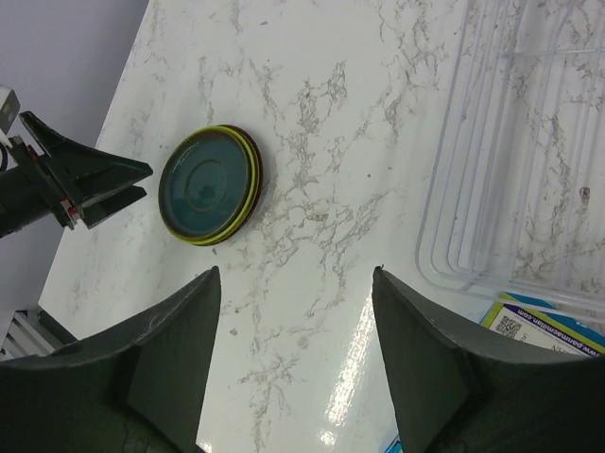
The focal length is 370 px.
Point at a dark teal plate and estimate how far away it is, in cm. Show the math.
Pixel: (204, 183)
Edges: (179, 235), (229, 135)
Span in the image = sqrt((229 - 179)^2 + (235 - 135)^2) = 112 px
True span ≈ 14.0 cm
Depth = focal length * true span / span in the image = 370 * 14.0 / 112 = 46.2 cm
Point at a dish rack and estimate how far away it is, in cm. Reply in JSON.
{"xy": [513, 219], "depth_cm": 31.6}
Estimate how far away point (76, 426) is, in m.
0.058
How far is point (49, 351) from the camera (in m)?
0.600
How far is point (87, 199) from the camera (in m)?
0.353
